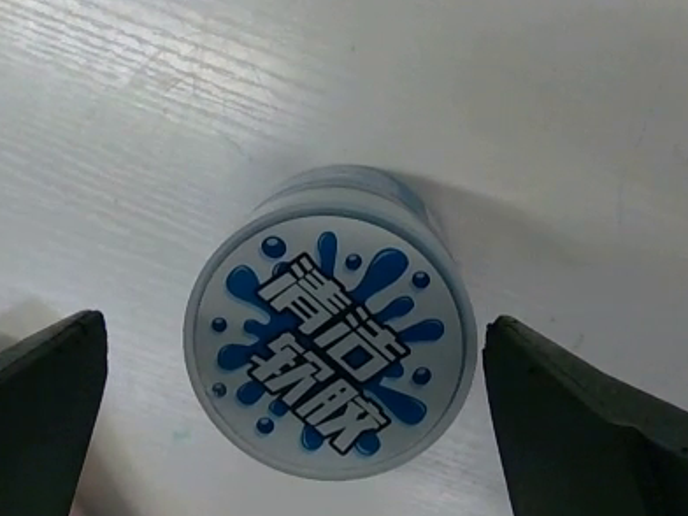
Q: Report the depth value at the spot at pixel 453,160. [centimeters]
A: 20.5 centimeters.
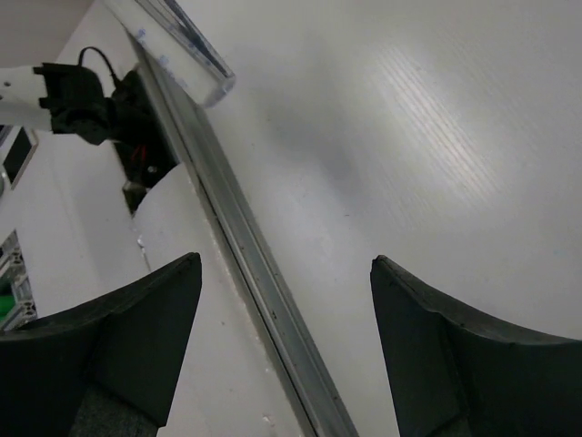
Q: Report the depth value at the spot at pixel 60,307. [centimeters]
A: 68.5 centimeters.
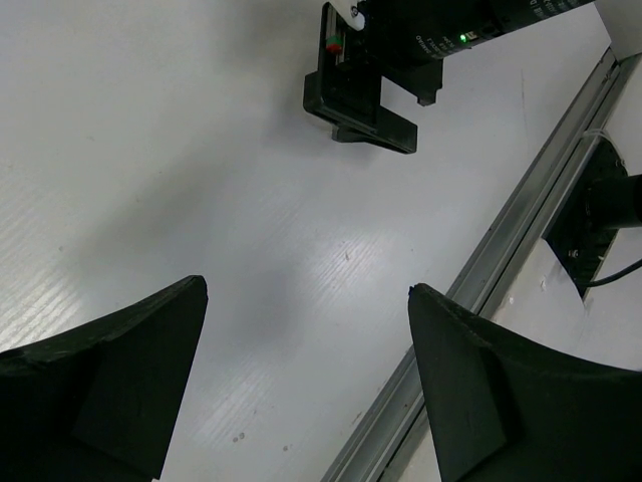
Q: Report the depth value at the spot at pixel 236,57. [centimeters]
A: 30.1 centimeters.
